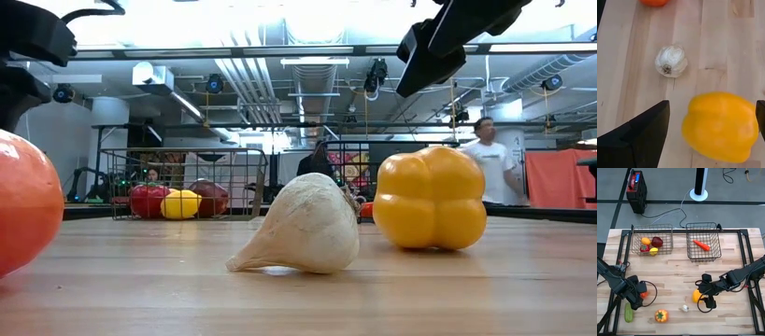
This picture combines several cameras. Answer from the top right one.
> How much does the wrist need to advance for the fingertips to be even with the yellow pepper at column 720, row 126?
4.0 cm
